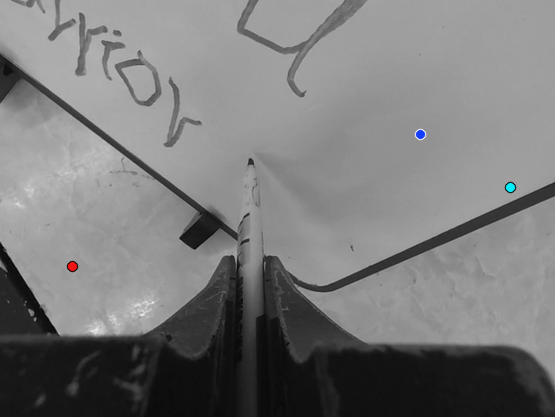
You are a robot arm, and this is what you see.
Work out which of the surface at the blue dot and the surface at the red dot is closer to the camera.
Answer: Between the surface at the red dot and the surface at the blue dot, the nearer to the camera turns out to be the surface at the blue dot.
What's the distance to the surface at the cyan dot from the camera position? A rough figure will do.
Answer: The camera sees the surface at the cyan dot at a depth of 0.16 m.
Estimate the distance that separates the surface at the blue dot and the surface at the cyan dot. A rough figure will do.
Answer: distance from the surface at the blue dot to the surface at the cyan dot is roughly 0.04 m
